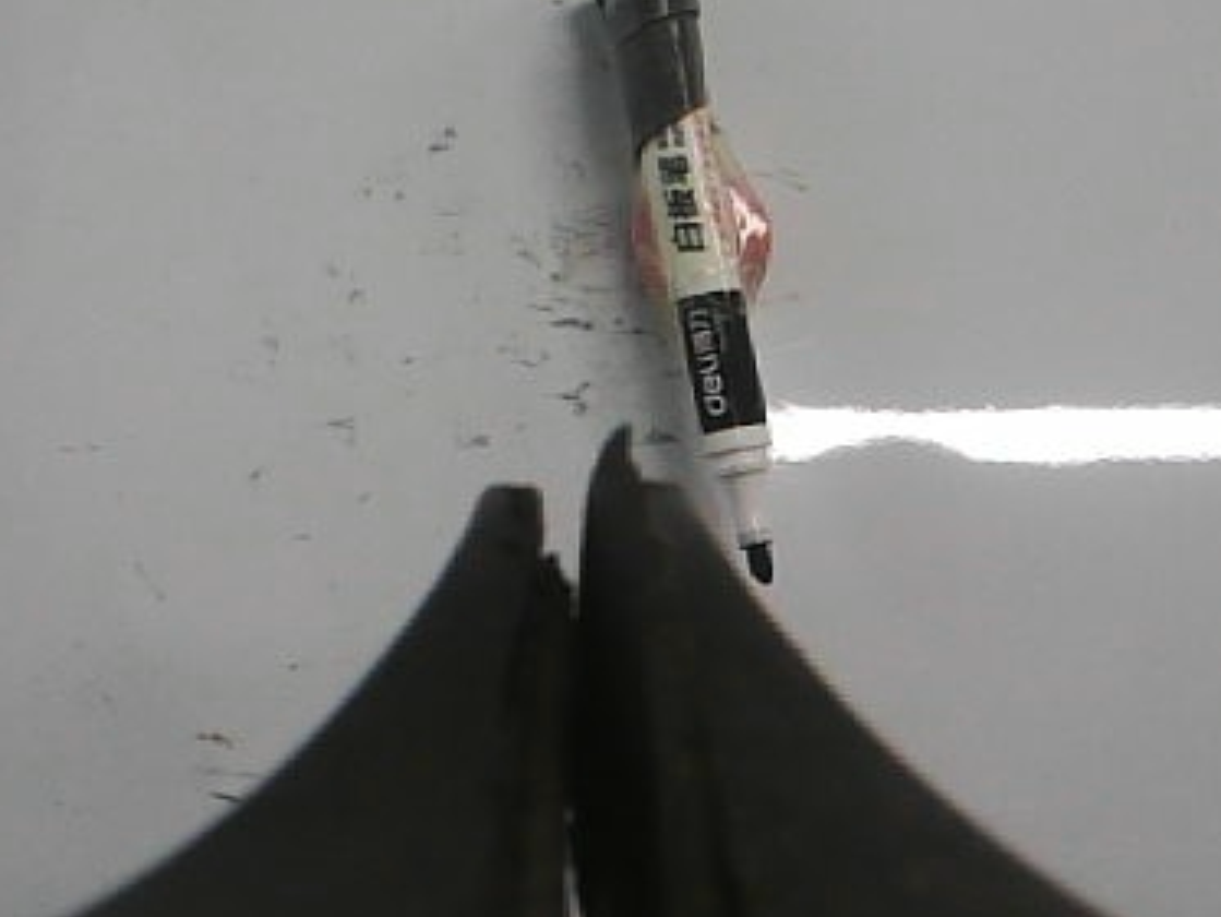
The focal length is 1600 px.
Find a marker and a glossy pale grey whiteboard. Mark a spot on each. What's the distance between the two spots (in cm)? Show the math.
Marker: at (702, 227), depth ≈ 32.9 cm
Glossy pale grey whiteboard: at (83, 119), depth ≈ 35.9 cm
Offset across the image ≈ 13.8 cm
Depth offset = 35.9 - 32.9 = 3.0 cm
Straight-line distance = √(offset across the image² + depth offset²) = √(13.8² + 3.0²) = 14.1 cm
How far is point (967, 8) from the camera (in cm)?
36.4
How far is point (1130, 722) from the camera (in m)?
0.335
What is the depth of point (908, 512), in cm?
34.4
